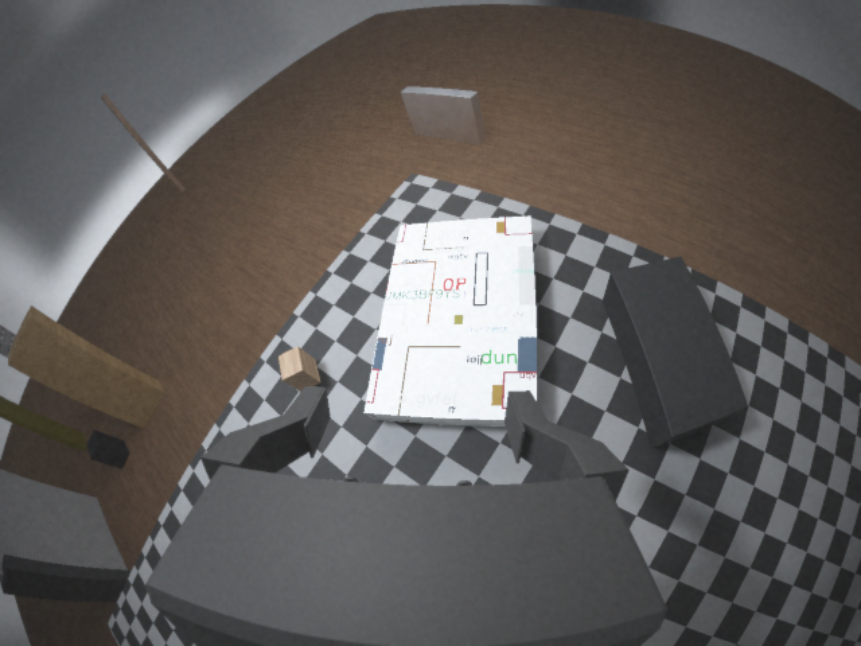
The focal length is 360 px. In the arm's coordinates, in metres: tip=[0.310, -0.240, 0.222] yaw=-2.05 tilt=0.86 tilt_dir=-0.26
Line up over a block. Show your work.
Block: pixel (299, 369)
Spot straight below the gripper: (465, 450)
Offset right in the image ≈ -0.156 m
Offset up in the image ≈ 0.072 m
Image right, in the arm's axes = (cos(yaw), sin(yaw)) = (cos(-2.05), sin(-2.05)) = (-0.461, -0.887)
Image up, in the arm's axes = (-sin(yaw), cos(yaw)) = (0.887, -0.461)
Move = offset right × image right + offset up × image up = -0.156 × (-0.461, -0.887) + 0.072 × (0.887, -0.461) = (0.136, 0.105) m
Goal = tip + move = (0.310, -0.240) + (0.136, 0.105) = (0.446, -0.135) m
Distance to move = √(0.136² + 0.105²) = 0.172 m
Lined up before moving (within 0.02 m)? 0.172 ≥ 0.02, so no
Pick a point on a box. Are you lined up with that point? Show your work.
Box: pixel (671, 350)
Spot straight below the gripper: (465, 450)
Offset right in the image ≈ 0.177 m
Offset up in the image ≈ 0.052 m
Image right, in the arm's axes = (cos(yaw), sin(yaw)) = (cos(-2.05), sin(-2.05)) = (-0.461, -0.887)
Image up, in the arm's axes = (-sin(yaw), cos(yaw)) = (0.887, -0.461)
Move = offset right × image right + offset up × image up = 0.177 × (-0.461, -0.887) + 0.052 × (0.887, -0.461) = (-0.035, -0.181) m
Goal = tip + move = (0.310, -0.240) + (-0.035, -0.181) = (0.275, -0.421) m
Distance to move = √((-0.035)² + (-0.181)²) = 0.184 m
Lined up (within 0.02 m)? 0.184 ≥ 0.02, so no
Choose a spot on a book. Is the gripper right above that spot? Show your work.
Book: pixel (456, 323)
Spot straight below the gripper: (465, 450)
Offset right in the image ≈ -0.002 m
Offset up in the image ≈ 0.110 m
Image right, in the arm's axes = (cos(yaw), sin(yaw)) = (cos(-2.05), sin(-2.05)) = (-0.461, -0.887)
Image up, in the arm's axes = (-sin(yaw), cos(yaw)) = (0.887, -0.461)
Move = offset right × image right + offset up × image up = -0.002 × (-0.461, -0.887) + 0.110 × (0.887, -0.461) = (0.098, -0.049) m
Goal = tip + move = (0.310, -0.240) + (0.098, -0.049) = (0.408, -0.289) m
Distance to move = √(0.098² + (-0.049)²) = 0.110 m
Lined up (within 0.02 m)? 0.110 ≥ 0.02, so no
